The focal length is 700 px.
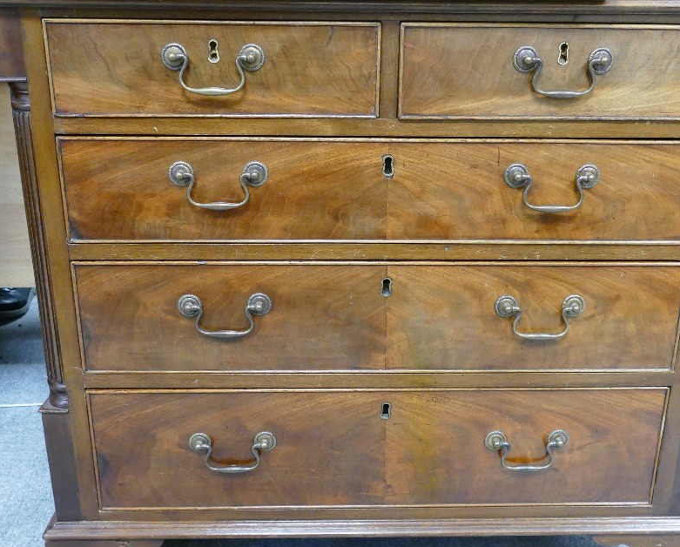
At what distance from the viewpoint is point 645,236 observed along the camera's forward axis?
980 millimetres

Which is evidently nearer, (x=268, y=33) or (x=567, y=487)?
(x=268, y=33)

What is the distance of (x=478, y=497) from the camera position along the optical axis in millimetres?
1105

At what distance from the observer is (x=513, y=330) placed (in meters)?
1.02

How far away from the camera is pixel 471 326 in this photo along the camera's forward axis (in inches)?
40.4

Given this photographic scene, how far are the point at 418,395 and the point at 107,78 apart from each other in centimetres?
62

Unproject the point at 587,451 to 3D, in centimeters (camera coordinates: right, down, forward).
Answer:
(39, 28, 107)

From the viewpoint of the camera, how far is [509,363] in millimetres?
1040

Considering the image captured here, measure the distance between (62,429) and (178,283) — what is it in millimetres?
299

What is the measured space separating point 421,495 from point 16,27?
88 centimetres

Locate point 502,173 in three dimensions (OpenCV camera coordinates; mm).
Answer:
(227, -138, 962)

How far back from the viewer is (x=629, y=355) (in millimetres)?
1030

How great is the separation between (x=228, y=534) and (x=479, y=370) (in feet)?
1.57

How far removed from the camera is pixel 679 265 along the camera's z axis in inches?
38.9

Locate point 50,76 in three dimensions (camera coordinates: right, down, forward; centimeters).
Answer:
(-38, -26, 94)

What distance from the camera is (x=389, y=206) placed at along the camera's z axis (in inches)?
38.4

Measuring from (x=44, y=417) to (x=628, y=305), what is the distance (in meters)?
0.89

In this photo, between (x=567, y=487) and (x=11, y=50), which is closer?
(x=11, y=50)

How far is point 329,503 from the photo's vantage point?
44.0 inches

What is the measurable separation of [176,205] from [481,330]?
0.47 m

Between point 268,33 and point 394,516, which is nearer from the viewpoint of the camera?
point 268,33
